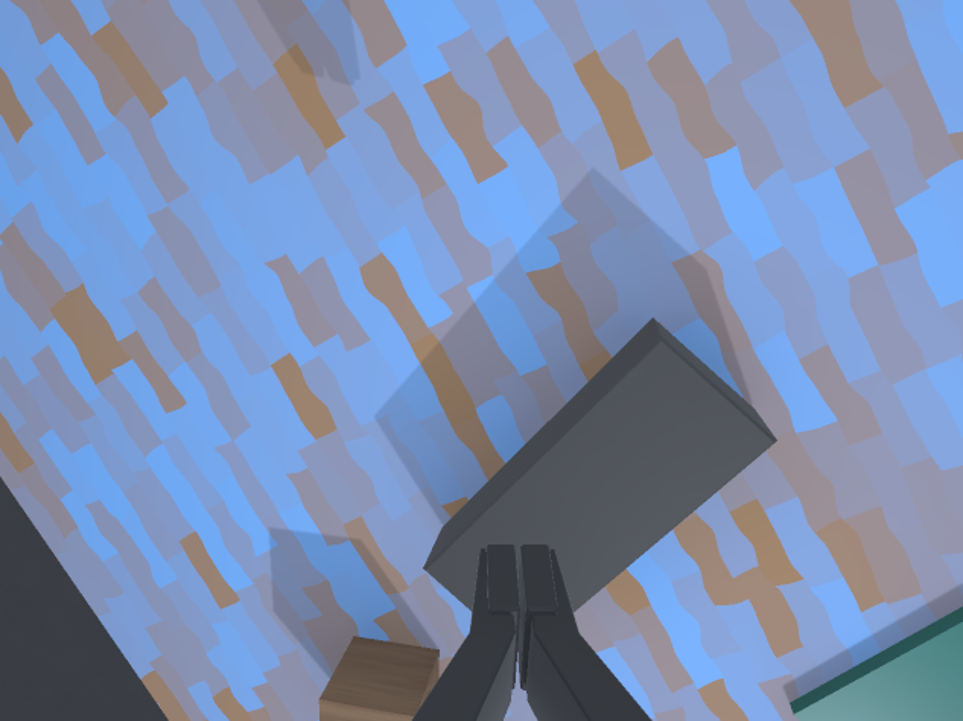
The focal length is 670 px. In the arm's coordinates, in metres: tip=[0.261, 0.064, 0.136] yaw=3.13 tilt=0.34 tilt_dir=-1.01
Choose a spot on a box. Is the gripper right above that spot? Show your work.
Box: at (609, 469)
Going straight down, the gripper lands at: (536, 482)
Gap right in the picture: about 0.018 m
Gap up in the picture: about 0.005 m
Picture right, in the arm's axes = (cos(yaw), sin(yaw)) = (cos(3.13), sin(3.13)) = (-1.000, 0.012)
Picture up, in the arm's axes = (-sin(yaw), cos(yaw)) = (-0.012, -1.000)
Move = gap right * picture right + gap up * picture up = 0.018 * (-1.000, 0.012) + 0.005 * (-0.012, -1.000) = (-0.018, -0.005) m
Goal = tip + move = (0.261, 0.064) + (-0.018, -0.005) = (0.243, 0.059) m
Distance to move = sqrt((-0.018)^2 + (-0.005)^2) = 0.019 m
Lined up (within 0.02 m)? 0.019 < 0.02, so yes
